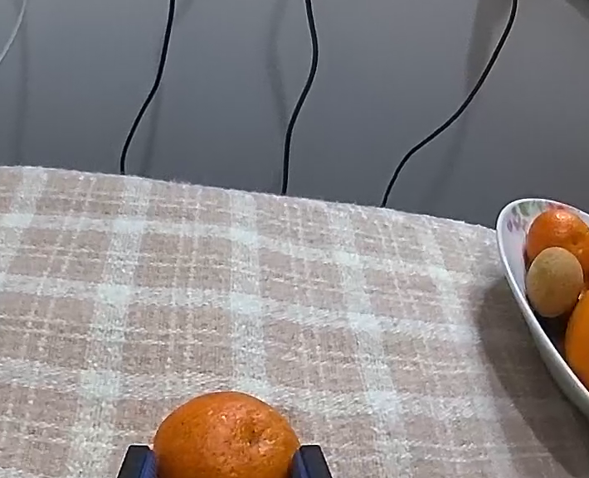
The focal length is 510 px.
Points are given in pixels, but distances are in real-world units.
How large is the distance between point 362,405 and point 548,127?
416 millimetres

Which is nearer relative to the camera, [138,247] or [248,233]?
[138,247]

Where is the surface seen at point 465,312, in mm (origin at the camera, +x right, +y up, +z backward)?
(80, -32, -225)

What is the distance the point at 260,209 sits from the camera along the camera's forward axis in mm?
238

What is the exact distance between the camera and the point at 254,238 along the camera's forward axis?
0.219m

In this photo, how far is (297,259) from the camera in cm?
21.9

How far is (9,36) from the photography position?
33.2 cm

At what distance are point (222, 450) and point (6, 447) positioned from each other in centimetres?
6.6

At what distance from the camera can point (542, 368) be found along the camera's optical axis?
0.697 ft

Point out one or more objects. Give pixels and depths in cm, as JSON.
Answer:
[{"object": "mandarin", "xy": [226, 459], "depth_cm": 10.8}]

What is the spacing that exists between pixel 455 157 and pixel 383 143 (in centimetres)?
7.7

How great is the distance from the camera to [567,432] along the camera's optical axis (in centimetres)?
18.6

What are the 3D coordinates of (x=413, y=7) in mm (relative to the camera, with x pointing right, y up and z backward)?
(100, 190, -376)

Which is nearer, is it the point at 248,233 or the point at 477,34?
the point at 248,233

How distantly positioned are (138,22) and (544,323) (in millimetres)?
335

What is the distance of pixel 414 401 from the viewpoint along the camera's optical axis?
17.5 cm

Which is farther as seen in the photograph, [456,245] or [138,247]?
[456,245]

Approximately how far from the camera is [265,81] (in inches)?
15.87
